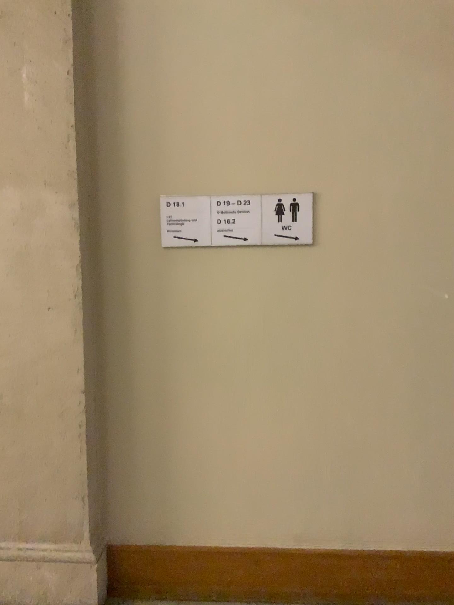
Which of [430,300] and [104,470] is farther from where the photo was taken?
[104,470]

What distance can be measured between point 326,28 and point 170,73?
25.6 inches

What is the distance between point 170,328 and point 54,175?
2.56ft

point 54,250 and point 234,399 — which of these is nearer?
point 54,250

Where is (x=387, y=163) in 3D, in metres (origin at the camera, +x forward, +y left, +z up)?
(2.03, -0.65, 0.54)

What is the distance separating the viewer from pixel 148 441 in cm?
220

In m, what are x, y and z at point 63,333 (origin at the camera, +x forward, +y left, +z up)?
(2.05, 0.66, -0.15)

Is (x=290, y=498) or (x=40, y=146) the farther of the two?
(x=290, y=498)

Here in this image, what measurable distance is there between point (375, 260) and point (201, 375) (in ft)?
2.90

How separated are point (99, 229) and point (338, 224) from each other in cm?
100

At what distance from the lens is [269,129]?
2.05 metres

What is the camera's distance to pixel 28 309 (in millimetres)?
2049

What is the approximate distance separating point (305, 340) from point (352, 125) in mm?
899

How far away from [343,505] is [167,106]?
1.85m

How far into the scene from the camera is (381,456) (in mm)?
2137

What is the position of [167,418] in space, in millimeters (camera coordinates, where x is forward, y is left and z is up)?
(2189, 254, -534)

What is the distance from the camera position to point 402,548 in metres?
2.16

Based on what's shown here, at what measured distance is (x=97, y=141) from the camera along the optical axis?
2098mm

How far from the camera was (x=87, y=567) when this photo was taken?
2.11 m

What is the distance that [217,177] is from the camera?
6.86 ft

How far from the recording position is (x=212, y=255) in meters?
2.12
